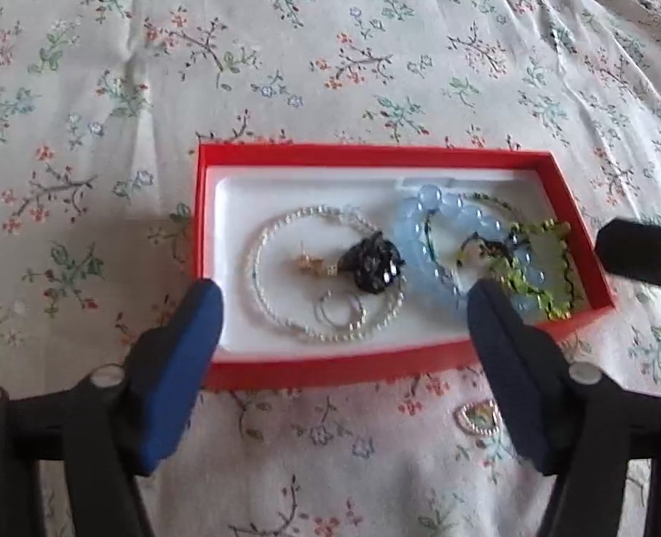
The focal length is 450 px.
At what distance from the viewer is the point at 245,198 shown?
18.7 centimetres

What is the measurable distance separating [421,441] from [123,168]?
0.657 feet

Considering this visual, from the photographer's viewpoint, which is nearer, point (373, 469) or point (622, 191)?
point (373, 469)

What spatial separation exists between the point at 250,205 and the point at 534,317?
13.1cm

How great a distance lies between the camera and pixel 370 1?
296mm

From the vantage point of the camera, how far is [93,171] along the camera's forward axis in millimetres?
211

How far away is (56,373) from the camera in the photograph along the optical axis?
0.543 ft

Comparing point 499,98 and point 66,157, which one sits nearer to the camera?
point 66,157

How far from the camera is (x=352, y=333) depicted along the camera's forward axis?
17.4 cm

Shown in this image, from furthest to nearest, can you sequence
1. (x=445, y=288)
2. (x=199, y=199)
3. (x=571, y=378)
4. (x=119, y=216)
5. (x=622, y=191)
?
(x=622, y=191), (x=119, y=216), (x=445, y=288), (x=199, y=199), (x=571, y=378)

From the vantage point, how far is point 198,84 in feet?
0.818

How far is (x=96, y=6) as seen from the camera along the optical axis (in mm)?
237

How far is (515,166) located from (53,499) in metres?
0.271

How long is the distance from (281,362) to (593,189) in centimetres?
25.9

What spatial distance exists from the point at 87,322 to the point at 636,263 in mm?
216

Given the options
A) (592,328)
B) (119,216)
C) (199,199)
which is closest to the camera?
(199,199)

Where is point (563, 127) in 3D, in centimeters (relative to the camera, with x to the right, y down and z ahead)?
(18.1, -10.2, 29.8)

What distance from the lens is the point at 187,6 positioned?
0.256 metres

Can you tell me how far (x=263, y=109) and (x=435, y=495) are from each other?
0.228 meters

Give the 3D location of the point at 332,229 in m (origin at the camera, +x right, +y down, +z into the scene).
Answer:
(0.001, -0.017, 0.192)

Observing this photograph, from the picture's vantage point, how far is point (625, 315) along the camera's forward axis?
0.232 meters

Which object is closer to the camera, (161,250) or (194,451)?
(194,451)

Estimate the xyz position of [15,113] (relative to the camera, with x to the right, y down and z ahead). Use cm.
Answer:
(-19.6, -8.3, 21.2)
